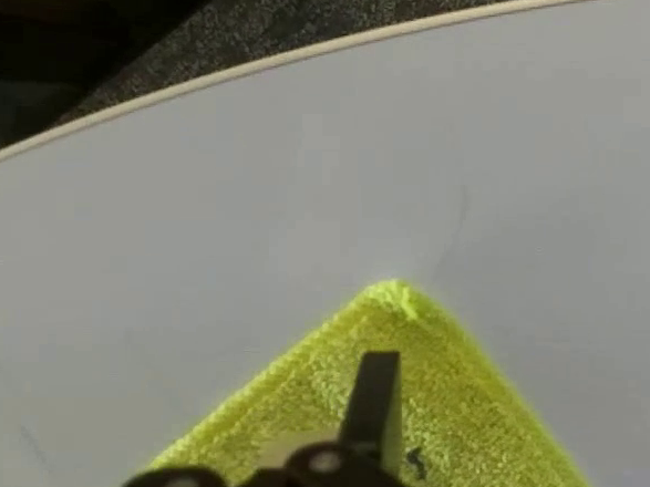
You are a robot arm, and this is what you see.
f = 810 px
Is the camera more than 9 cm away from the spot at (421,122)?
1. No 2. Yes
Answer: 2
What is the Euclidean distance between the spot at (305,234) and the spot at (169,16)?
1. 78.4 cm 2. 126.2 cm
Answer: 1
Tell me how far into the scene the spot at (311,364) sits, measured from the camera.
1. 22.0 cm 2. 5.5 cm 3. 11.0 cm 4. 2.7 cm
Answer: 1
